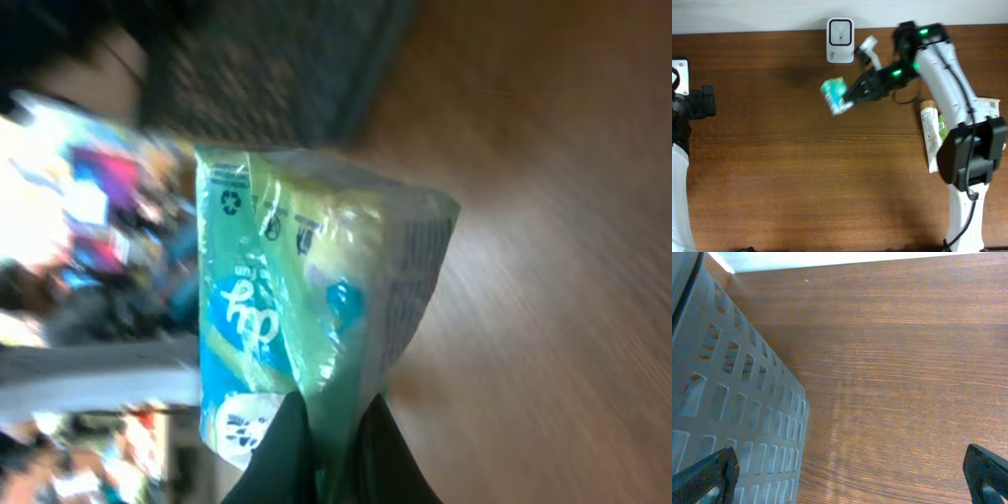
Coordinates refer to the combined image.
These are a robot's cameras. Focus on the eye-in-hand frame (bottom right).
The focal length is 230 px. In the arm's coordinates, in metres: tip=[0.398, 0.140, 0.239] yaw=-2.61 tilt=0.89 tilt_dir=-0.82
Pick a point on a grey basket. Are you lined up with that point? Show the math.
Grey basket: at (696, 405)
Going straight down, the gripper lands at: (898, 470)
Error right in the picture ≈ -0.100 m
Error up in the picture ≈ 0.032 m
Picture right, in the arm's axes = (cos(yaw), sin(yaw)) = (cos(-2.61), sin(-2.61)) = (-0.862, -0.507)
Picture up, in the arm's axes = (-sin(yaw), cos(yaw)) = (0.507, -0.862)
Move = error right × picture right + error up × picture up = -0.100 × (-0.862, -0.507) + 0.032 × (0.507, -0.862) = (0.102, 0.023) m
New position = tip + move = (0.398, 0.140) + (0.102, 0.023) = (0.500, 0.163) m
Distance to move = √(0.102² + 0.023²) = 0.105 m
Lined up (within 0.02 m)? 0.105 ≥ 0.02, so no
